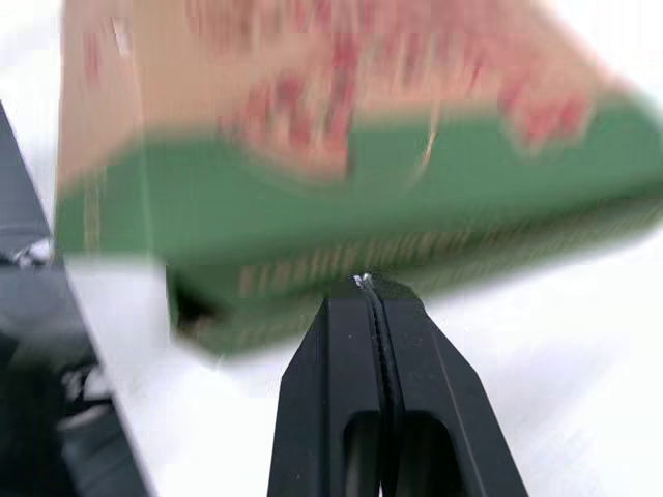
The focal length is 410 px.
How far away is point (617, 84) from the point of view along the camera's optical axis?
0.173 m

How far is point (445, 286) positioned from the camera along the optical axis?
0.182m

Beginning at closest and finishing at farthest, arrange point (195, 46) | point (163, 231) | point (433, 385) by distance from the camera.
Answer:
point (433, 385), point (163, 231), point (195, 46)

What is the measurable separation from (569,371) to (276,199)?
0.153 meters

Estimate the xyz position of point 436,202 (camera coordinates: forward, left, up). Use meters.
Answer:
(0.127, -0.033, 0.014)

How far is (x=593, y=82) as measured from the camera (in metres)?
0.172

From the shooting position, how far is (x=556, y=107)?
161 mm

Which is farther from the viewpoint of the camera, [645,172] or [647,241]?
[647,241]

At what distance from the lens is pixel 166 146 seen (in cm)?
11.9

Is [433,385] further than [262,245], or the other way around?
[262,245]

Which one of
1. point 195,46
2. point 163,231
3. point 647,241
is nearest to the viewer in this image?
point 163,231

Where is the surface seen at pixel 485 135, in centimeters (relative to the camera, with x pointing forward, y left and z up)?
(14.6, -5.5, 4.1)

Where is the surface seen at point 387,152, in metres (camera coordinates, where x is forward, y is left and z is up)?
(0.133, -0.018, 0.031)

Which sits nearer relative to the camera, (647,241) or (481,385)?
(481,385)

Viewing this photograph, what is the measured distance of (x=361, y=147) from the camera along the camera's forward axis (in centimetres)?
13.2

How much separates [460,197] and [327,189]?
0.142ft

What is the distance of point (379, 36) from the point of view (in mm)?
164

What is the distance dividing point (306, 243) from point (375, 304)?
0.045 metres

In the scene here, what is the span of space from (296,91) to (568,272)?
0.152 m

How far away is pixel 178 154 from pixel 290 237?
1.64 inches

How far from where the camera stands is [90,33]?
15.2 centimetres

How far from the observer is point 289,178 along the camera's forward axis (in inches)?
4.77

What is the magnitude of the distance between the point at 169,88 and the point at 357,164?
0.066 meters
